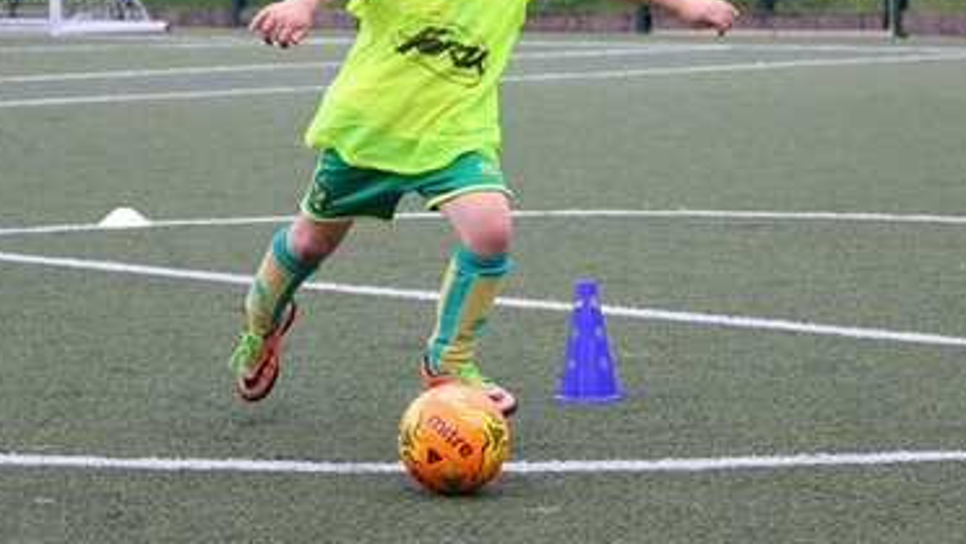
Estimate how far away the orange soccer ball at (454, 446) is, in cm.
533.6
